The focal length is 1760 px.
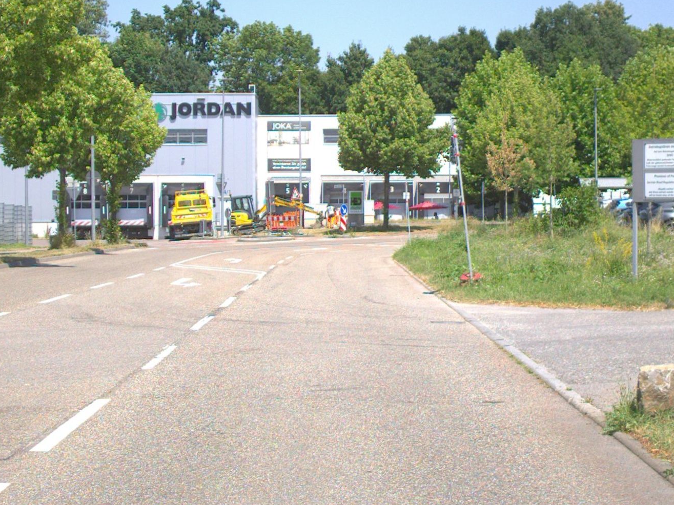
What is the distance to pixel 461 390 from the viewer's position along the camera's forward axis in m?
15.3

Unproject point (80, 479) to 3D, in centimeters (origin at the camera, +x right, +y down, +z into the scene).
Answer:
(-145, 127, 991)

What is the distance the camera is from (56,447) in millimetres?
11130

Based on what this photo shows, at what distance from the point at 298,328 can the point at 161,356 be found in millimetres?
5301

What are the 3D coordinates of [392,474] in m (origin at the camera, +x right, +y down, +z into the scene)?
(0.32, 1.27, 10.12)

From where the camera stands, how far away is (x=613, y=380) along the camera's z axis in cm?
1628

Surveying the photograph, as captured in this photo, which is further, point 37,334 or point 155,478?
point 37,334

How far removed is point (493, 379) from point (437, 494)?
711 centimetres

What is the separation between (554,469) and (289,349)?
30.6 ft

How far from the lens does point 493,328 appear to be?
78.0 feet

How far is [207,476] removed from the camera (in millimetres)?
9946

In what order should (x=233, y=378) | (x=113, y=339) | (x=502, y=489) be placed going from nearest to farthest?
(x=502, y=489), (x=233, y=378), (x=113, y=339)

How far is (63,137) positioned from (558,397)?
46.6m

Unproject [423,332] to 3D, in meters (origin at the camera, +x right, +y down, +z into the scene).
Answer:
(1.14, 1.05, 23.32)

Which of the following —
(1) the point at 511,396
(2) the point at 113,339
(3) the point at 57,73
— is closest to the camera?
(1) the point at 511,396

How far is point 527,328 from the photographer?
2401cm

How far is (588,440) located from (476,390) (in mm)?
3576

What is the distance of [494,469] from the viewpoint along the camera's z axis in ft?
34.5

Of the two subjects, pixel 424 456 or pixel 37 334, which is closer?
pixel 424 456

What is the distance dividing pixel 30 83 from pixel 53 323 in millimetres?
21545

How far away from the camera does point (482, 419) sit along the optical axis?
43.2 feet

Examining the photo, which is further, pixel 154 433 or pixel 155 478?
pixel 154 433

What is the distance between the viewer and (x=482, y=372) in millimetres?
17332
